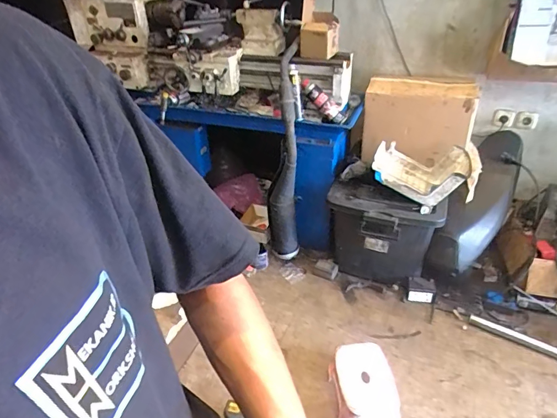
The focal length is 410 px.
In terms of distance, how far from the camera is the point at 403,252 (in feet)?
5.914

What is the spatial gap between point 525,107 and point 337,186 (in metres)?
0.859

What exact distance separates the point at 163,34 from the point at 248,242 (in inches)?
90.94

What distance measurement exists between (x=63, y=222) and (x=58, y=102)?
0.063 meters

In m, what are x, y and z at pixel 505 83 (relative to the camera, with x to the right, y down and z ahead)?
(0.921, -0.508, 1.641)

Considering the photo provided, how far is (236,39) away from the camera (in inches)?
84.85

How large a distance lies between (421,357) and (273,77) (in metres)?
1.406

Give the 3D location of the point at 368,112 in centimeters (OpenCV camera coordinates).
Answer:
(46.5, -49.6, 208.7)

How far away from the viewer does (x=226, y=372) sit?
1.256 ft

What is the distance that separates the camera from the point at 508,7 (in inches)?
57.59

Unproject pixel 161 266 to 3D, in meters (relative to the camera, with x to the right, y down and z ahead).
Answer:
(-0.096, 0.047, 0.334)

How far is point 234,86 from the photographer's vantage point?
6.625 ft

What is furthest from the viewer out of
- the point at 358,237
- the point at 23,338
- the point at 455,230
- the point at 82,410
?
the point at 358,237

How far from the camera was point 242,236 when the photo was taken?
345 millimetres

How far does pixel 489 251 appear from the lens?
77.54 inches

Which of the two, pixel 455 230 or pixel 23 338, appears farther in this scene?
pixel 455 230

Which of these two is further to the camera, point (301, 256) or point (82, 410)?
point (301, 256)

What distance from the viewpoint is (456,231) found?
1.678m

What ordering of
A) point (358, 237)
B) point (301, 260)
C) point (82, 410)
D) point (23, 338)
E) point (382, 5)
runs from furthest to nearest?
point (382, 5) > point (301, 260) > point (358, 237) > point (82, 410) > point (23, 338)

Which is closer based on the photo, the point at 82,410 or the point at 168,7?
the point at 82,410

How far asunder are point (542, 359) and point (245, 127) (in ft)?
5.540

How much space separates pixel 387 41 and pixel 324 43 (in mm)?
551

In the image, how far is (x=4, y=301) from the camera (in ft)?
0.578
